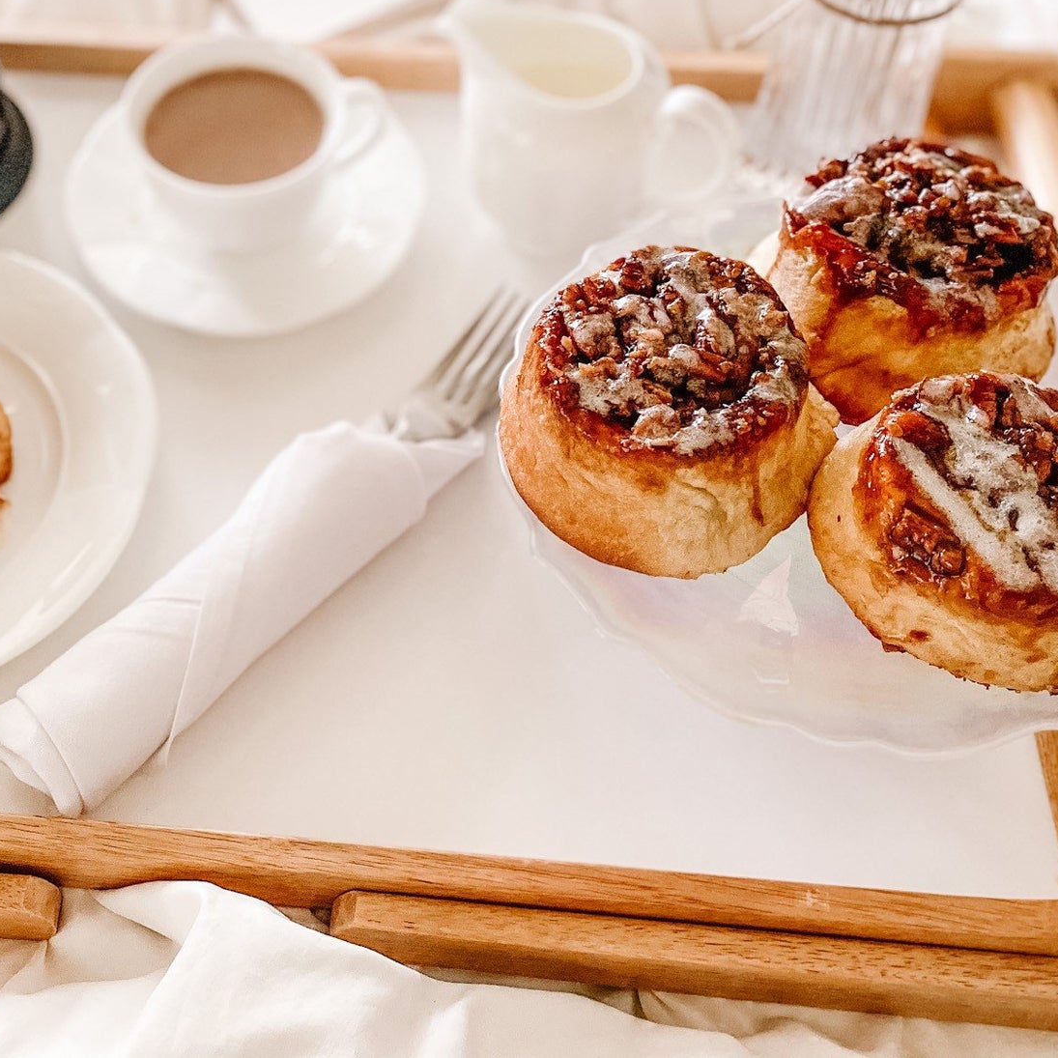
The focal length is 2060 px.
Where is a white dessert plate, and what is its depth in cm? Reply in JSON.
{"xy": [815, 633], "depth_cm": 63.2}
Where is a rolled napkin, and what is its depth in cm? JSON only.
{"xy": [216, 610], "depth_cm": 67.4}
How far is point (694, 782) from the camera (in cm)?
66.8
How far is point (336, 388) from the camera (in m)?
0.781
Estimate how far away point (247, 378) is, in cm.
78.3
